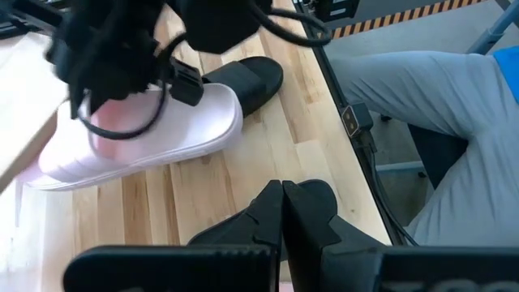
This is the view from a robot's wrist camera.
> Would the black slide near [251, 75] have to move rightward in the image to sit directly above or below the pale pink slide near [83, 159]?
no
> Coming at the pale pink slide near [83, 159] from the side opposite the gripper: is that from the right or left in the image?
left
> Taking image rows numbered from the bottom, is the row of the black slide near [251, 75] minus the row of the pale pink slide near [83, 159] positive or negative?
positive
